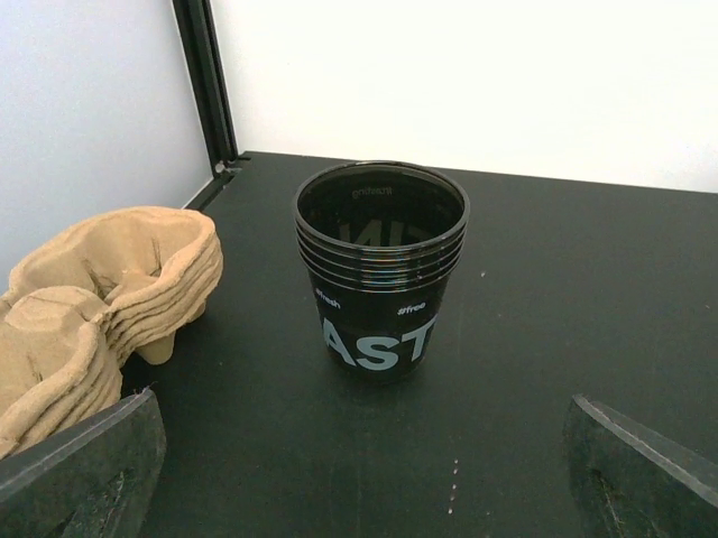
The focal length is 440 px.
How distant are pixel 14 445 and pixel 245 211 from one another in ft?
1.016

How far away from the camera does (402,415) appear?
0.259 m

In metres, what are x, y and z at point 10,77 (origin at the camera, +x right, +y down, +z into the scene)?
(-0.246, -0.136, 0.306)

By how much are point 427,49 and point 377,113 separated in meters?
0.089

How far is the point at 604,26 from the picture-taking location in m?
0.420

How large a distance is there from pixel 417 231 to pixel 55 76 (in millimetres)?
310

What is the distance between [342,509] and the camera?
21.7 centimetres

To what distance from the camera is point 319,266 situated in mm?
211

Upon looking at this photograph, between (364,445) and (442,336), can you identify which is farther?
(442,336)

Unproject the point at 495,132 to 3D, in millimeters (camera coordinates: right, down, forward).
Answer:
(155, -160, 502)

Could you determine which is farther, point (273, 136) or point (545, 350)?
point (273, 136)

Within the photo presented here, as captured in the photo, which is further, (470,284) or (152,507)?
(470,284)

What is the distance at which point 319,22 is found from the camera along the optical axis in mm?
473

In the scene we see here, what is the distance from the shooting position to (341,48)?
1.586ft

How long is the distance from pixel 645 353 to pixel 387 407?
0.181m

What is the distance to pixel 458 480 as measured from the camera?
0.228 meters

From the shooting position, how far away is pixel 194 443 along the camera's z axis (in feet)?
0.805
